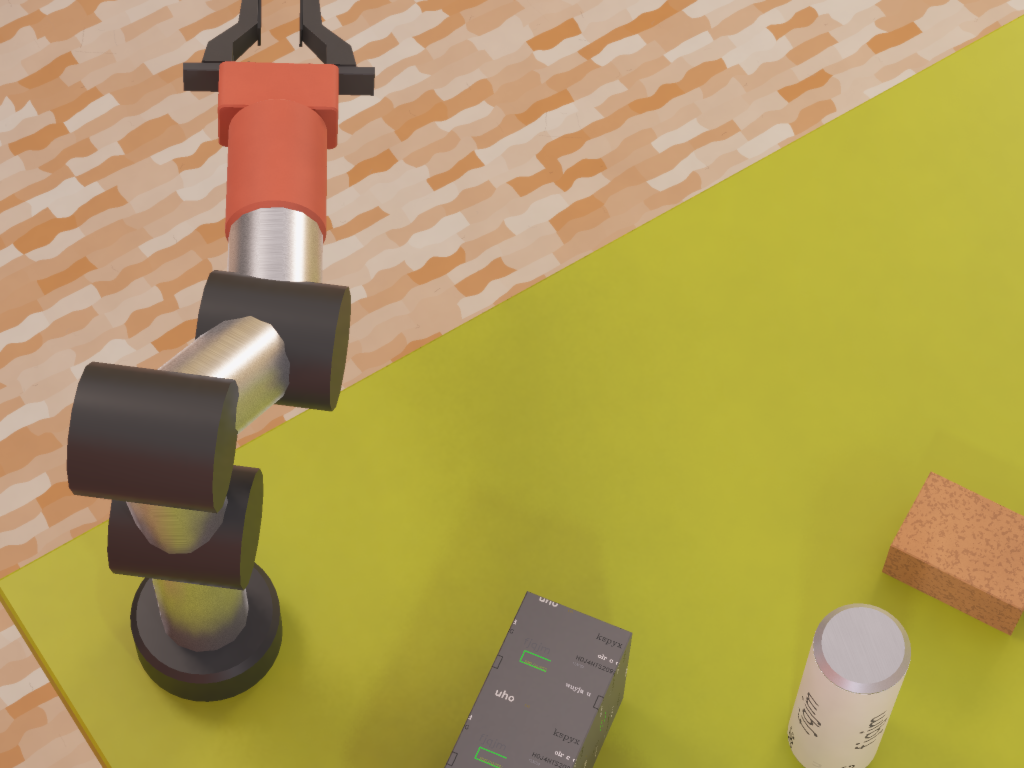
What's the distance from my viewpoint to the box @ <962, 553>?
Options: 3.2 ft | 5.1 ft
5.1 ft
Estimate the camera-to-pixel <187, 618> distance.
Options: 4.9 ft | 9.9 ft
4.9 ft
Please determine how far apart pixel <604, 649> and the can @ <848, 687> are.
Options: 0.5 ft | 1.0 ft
0.5 ft
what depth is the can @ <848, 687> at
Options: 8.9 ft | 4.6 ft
4.6 ft
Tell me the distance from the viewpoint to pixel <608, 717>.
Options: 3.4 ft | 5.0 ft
5.0 ft
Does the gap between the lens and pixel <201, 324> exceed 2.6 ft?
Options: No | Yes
Yes
